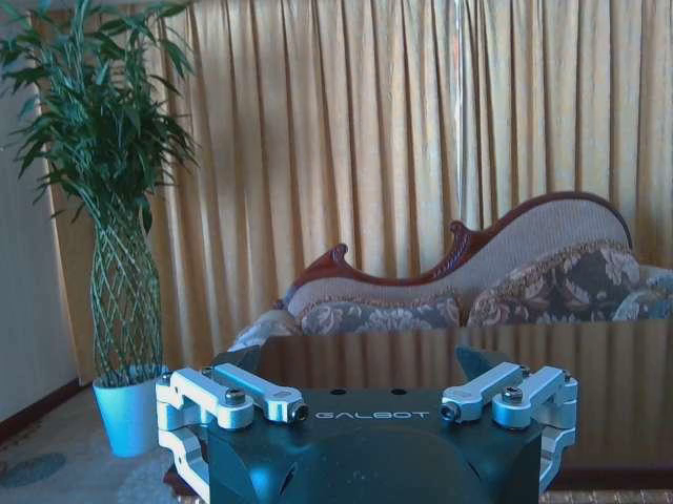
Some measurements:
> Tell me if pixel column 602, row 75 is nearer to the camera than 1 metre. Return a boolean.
false
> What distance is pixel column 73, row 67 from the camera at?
about 1.74 metres
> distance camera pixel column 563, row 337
about 0.71 metres
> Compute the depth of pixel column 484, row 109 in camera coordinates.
about 2.42 metres
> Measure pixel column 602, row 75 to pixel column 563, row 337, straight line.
about 2.35 metres
